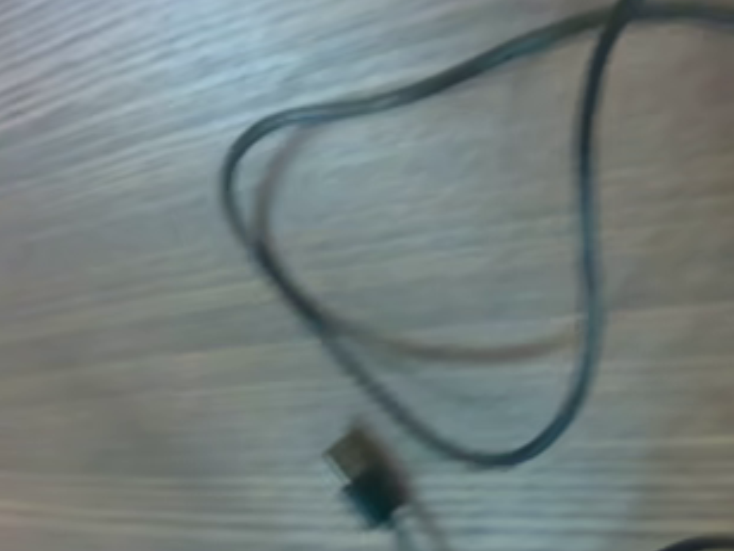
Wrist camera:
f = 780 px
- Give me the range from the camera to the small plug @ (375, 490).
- 24.3 centimetres
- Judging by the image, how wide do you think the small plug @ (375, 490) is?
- 1.8 centimetres
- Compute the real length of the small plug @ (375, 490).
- 2.9 centimetres
